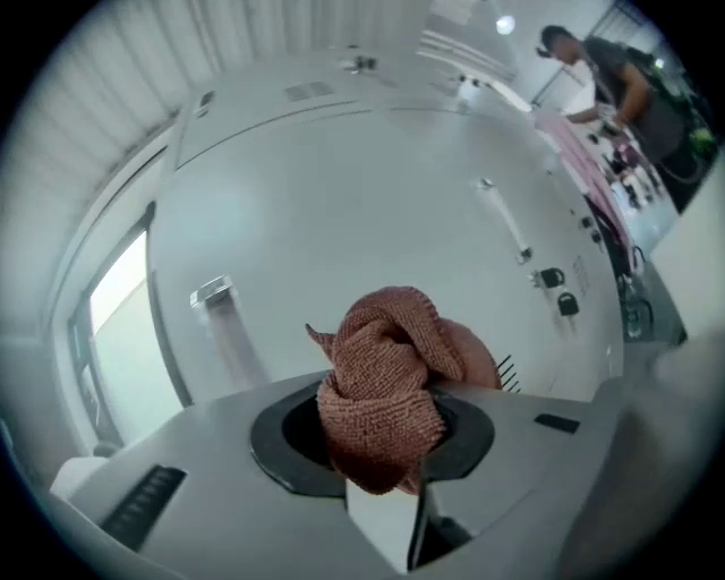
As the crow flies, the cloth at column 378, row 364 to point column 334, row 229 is 0.10 meters.
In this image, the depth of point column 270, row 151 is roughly 0.13 meters.
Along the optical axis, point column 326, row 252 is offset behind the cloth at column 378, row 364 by 0.05 meters.
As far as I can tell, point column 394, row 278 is 0.13 meters from the camera.
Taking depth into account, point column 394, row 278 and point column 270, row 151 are 0.18 meters apart.
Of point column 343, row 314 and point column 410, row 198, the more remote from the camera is point column 410, row 198.
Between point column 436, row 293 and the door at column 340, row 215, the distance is 0.10 meters.
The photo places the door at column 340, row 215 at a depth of 0.13 meters.
